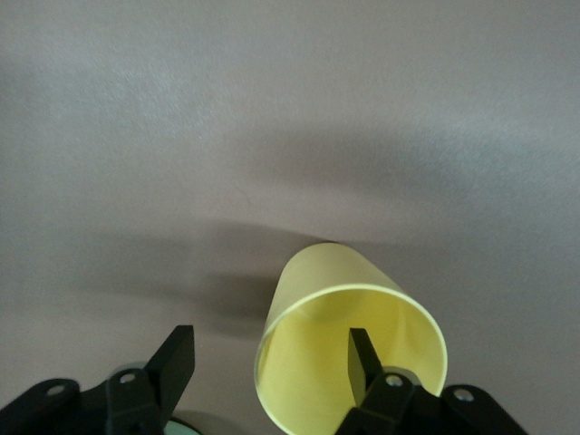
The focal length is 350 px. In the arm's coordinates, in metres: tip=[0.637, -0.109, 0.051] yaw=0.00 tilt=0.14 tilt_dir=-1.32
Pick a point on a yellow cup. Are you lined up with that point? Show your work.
Yellow cup: pixel (331, 290)
Going straight down, the gripper lands at: (270, 354)
Gap right in the picture ≈ 0.023 m
Gap up in the picture ≈ 0.047 m
Picture right, in the arm's axes = (cos(yaw), sin(yaw)) = (cos(0.00), sin(0.00)) = (1.000, 0.000)
Picture up, in the arm's axes = (-sin(yaw), cos(yaw)) = (0.000, 1.000)
Move = gap right × picture right + gap up × picture up = 0.023 × (1.000, 0.000) + 0.047 × (0.000, 1.000) = (0.023, 0.047) m
Goal = tip + move = (0.637, -0.109) + (0.023, 0.047) = (0.660, -0.062) m
Distance to move = √(0.023² + 0.047²) = 0.052 m
Lined up (within 0.02 m)? 0.052 ≥ 0.02, so no
